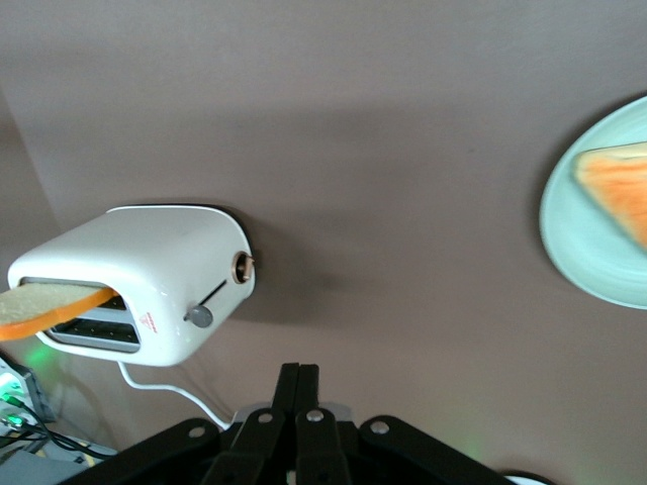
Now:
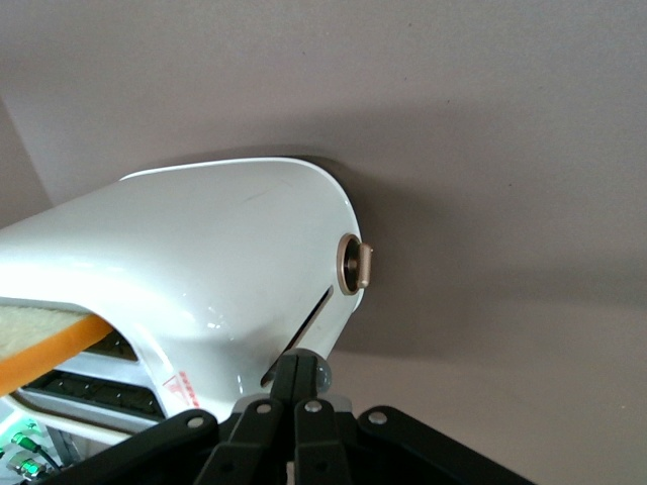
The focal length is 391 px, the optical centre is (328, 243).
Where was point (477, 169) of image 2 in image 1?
[307, 220]
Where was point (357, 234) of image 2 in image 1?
[247, 251]
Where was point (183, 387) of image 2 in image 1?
[148, 320]
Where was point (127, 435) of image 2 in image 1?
[118, 352]
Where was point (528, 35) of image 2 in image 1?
[322, 161]
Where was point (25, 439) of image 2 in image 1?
[11, 397]
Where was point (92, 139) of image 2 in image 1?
[90, 182]
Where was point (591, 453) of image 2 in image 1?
[383, 378]
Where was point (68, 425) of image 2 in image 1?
[81, 350]
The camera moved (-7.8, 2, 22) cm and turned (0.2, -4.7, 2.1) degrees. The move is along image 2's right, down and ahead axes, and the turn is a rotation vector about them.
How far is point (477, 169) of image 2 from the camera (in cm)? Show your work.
Same point in image 1: (307, 220)
Lens distortion: small
Corrected for the turn = (307, 220) rotated by (-0.2, 4.7, -2.1) degrees = (338, 222)
Disparity in x = 338 − 477 = -139 px
Pixels from centre = 338 − 328 = 10 px
Depth = (focal length × move right − pixels from centre × move ahead) / disparity = (391 × (-7.8) − 10 × 22) / (-139) = (-3049.8 − 220) / (-139) = -3269.8 / (-139) = 23.5 cm
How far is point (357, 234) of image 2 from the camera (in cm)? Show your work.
Same point in image 1: (247, 251)
Lens distortion: small
Corrected for the turn = (247, 251) rotated by (-0.2, 4.7, -2.1) degrees = (280, 255)
Disparity in x = 280 − 357 = -77 px
Pixels from centre = 280 − 328 = -48 px
Depth = (focal length × move right − pixels from centre × move ahead) / disparity = (391 × (-7.8) − (-48) × 22) / (-77) = (-3049.8 − (-1056)) / (-77) = -1993.8 / (-77) = 25.9 cm
